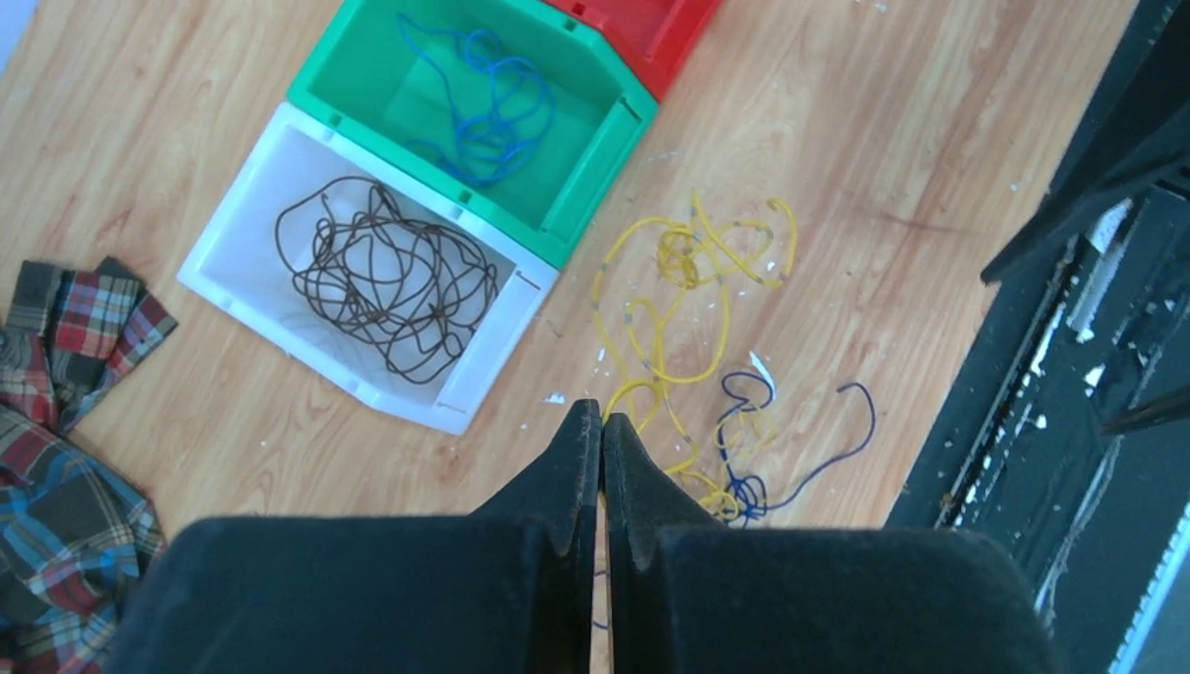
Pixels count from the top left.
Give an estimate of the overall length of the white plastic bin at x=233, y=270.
About 18.7 centimetres.
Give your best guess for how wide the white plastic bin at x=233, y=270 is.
About 11.8 centimetres.
